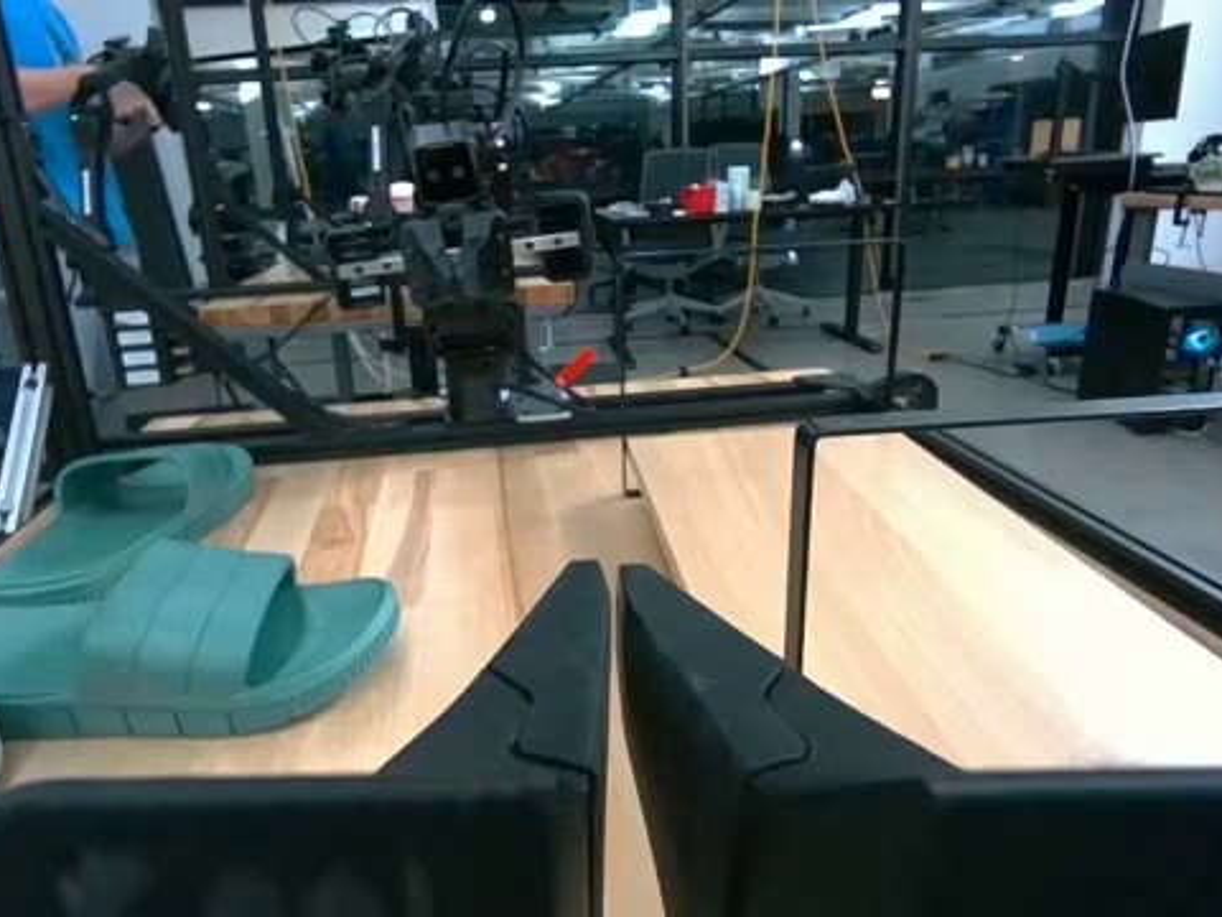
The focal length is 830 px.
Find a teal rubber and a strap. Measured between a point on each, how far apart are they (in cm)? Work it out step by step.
Teal rubber: at (217, 648), depth ~ 37.8 cm
Strap: at (166, 648), depth ~ 37.5 cm
Gap across the image ~ 2.2 cm
Depth gap = 37.8 - 37.5 = 0.3 cm
Straight-line distance = sqrt(gap across the image**2 + depth gap**2) = sqrt(2.2**2 + 0.3**2) = 2.2 cm
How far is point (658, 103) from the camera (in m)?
4.494
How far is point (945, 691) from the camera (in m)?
0.364
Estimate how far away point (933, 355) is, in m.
4.238
